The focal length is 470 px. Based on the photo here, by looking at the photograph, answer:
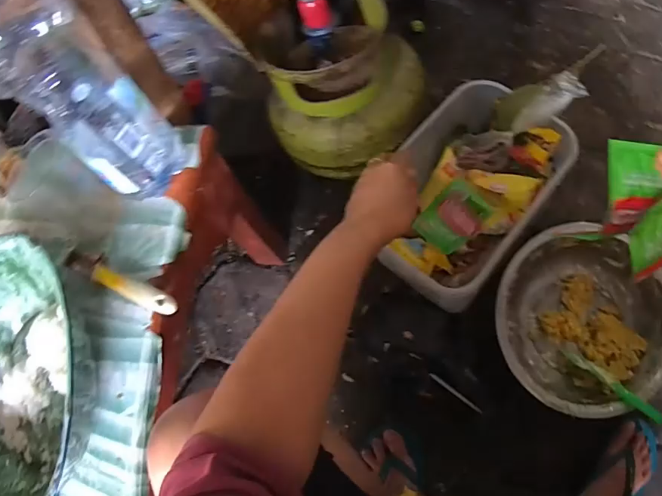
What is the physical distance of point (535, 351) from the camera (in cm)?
63.6

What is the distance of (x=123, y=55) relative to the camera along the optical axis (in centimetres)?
42.4

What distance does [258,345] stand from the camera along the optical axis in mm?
331

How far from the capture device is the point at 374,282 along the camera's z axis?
72.6cm

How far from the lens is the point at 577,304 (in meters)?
0.633

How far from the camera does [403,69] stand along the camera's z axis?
0.645 meters

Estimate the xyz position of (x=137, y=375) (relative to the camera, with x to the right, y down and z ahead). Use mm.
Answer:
(-198, 116, 423)

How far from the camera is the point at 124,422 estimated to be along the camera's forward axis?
1.351ft

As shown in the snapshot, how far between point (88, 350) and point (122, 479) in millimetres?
129

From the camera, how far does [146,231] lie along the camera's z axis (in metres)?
0.473

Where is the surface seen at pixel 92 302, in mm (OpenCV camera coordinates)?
(-260, 47, 449)

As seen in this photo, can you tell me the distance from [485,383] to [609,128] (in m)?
0.553

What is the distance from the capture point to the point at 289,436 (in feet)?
0.951

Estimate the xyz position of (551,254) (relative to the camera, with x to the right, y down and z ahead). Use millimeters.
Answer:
(335, 5, 655)

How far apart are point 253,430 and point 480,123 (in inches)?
21.61

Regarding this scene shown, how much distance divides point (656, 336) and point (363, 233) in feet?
1.625

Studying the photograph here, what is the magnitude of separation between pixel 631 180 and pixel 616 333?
1.202 feet

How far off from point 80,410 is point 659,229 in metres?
0.524
